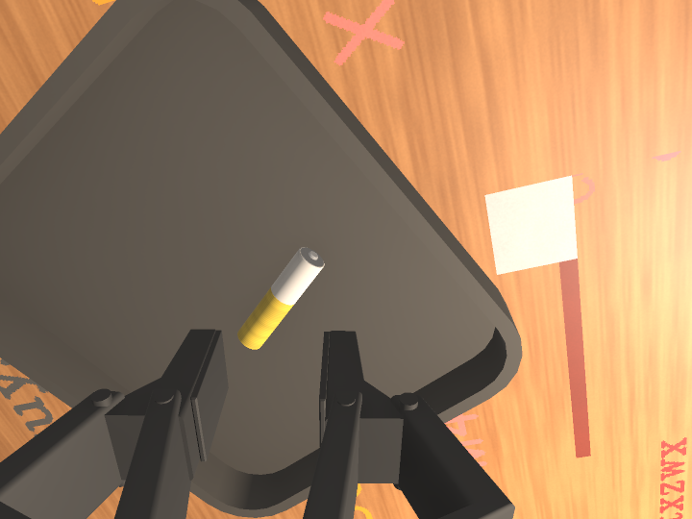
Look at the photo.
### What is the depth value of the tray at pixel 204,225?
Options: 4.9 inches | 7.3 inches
7.3 inches

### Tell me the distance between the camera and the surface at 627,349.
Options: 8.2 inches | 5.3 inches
8.2 inches

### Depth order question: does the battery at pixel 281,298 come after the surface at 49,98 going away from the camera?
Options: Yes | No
Yes

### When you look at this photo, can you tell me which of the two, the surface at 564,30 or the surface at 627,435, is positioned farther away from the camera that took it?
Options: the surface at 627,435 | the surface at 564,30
the surface at 627,435

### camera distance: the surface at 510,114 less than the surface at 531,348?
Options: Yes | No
Yes

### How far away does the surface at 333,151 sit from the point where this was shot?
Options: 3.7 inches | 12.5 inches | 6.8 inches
6.8 inches

